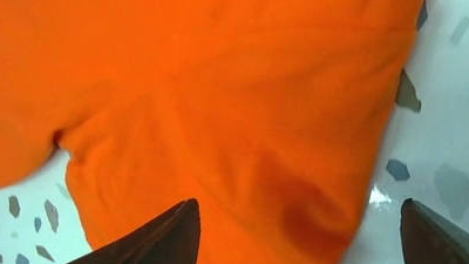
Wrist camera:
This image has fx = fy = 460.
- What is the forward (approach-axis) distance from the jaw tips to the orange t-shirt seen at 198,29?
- 8.6 cm.
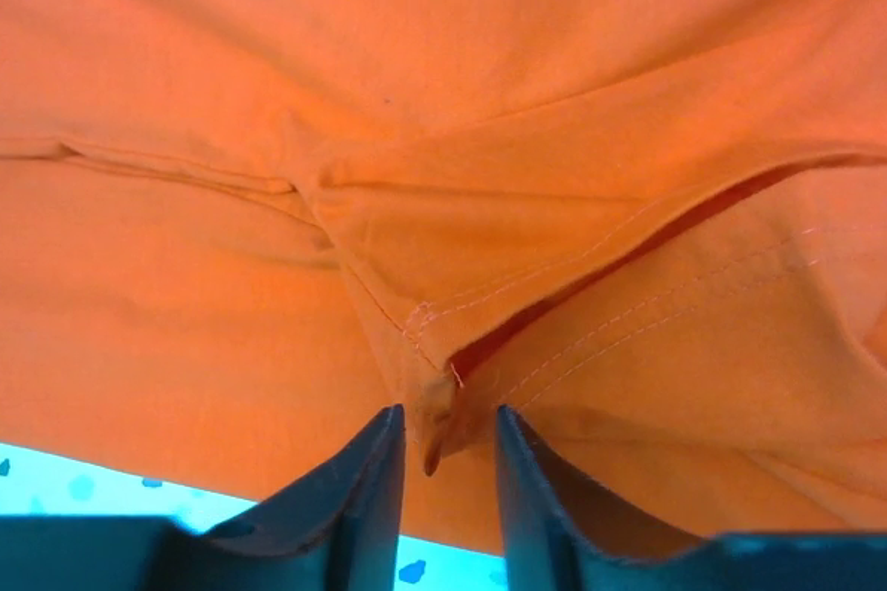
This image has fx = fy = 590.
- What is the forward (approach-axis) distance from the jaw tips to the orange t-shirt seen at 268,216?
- 6.9 cm.
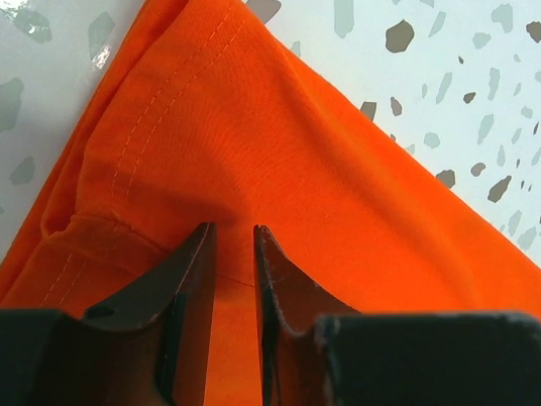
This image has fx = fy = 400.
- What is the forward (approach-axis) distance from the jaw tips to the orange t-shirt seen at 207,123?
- 2.7 cm.
